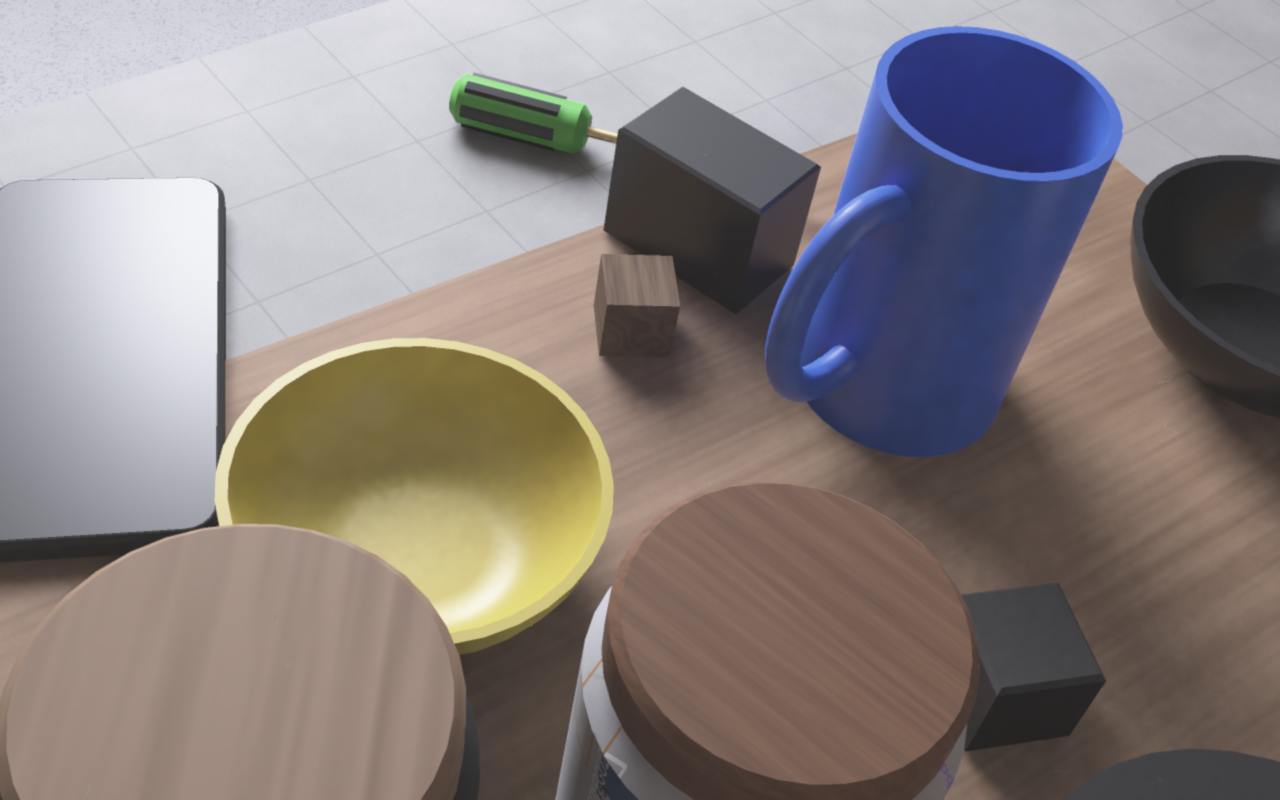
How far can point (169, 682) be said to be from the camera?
0.23 m

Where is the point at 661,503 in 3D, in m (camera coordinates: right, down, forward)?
(0.006, 0.029, 0.423)

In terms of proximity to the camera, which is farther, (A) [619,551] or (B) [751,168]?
(B) [751,168]

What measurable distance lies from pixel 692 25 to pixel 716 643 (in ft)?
1.23

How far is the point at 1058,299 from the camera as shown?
503 mm

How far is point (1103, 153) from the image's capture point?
381mm

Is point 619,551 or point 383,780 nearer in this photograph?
point 383,780

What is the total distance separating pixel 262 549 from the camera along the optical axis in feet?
0.82

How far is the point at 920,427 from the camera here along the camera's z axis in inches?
17.20

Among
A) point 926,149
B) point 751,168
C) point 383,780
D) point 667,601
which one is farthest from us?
point 751,168

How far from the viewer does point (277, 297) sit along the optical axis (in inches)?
18.01

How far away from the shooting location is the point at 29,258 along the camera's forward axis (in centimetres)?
44.3

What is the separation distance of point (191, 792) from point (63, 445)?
0.20 metres

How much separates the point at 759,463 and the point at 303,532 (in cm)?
20.5

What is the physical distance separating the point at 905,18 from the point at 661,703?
1.396ft

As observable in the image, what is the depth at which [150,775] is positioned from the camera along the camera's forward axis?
0.22 meters

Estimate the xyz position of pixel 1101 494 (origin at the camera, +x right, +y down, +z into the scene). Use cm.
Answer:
(13.7, 2.8, 44.7)
